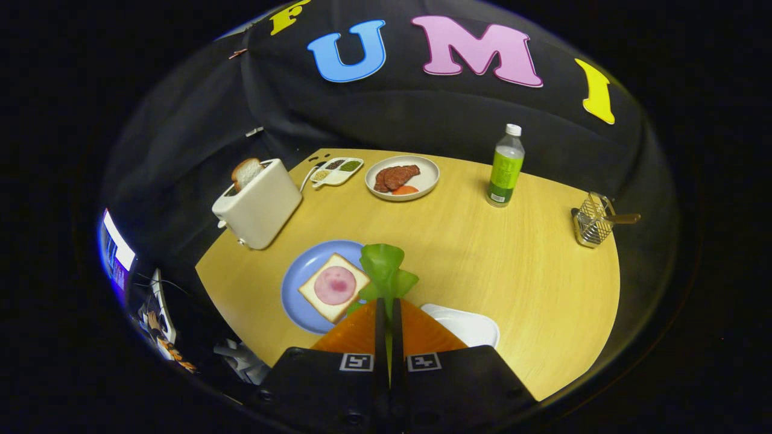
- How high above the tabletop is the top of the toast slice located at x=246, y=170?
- It reaches 208 mm.
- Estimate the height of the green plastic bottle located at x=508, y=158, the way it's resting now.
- I'd say 208 mm.
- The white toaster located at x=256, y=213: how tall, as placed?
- I'd say 165 mm.
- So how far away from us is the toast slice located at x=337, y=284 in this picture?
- It's roughly 303 mm from the lens.
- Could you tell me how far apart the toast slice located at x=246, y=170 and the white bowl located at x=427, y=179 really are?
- Best guess: 459 mm.
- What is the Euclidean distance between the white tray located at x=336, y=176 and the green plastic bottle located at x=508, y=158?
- Best guess: 472 mm.
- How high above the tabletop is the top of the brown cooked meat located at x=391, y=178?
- It reaches 34 mm.
